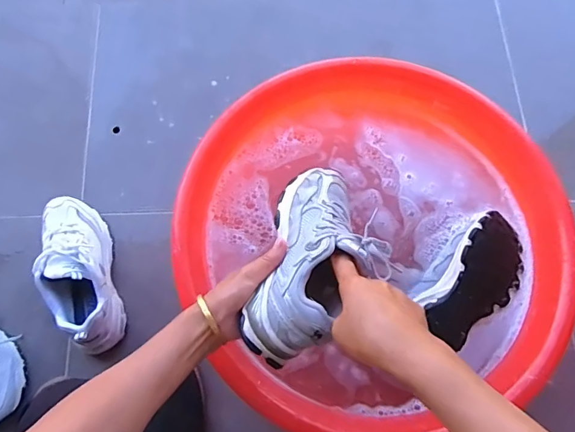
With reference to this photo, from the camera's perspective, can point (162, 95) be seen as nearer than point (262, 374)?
No

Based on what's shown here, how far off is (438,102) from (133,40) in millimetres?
564

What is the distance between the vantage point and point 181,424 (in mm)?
635

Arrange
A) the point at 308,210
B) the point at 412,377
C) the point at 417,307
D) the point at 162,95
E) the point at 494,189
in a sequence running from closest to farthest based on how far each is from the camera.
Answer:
the point at 412,377 → the point at 417,307 → the point at 308,210 → the point at 494,189 → the point at 162,95

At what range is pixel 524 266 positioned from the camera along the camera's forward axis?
2.127 ft

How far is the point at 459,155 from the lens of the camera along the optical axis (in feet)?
2.366

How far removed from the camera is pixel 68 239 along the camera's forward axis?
0.655m

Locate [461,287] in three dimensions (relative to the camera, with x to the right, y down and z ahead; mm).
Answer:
(227, 93, 605)

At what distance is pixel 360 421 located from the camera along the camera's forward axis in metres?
0.555

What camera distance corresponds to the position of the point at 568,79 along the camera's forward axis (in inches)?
40.53

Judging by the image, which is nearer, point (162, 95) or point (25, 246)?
point (25, 246)

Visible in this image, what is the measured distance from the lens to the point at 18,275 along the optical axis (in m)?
0.715

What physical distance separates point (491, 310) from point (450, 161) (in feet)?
0.760

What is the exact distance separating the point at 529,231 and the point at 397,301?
363 mm

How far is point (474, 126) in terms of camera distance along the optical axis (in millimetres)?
688

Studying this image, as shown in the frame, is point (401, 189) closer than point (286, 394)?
No

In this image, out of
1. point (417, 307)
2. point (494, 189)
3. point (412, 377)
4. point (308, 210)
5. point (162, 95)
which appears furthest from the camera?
point (162, 95)

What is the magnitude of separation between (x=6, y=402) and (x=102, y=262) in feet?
0.764

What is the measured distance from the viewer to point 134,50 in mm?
830

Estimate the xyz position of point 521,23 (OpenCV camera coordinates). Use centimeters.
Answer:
(51.3, -42.3, 102.7)

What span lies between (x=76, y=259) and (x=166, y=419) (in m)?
0.263

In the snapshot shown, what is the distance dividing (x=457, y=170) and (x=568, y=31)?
573mm

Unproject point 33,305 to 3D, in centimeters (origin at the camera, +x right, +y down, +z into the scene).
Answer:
(-40.9, 14.4, 69.7)
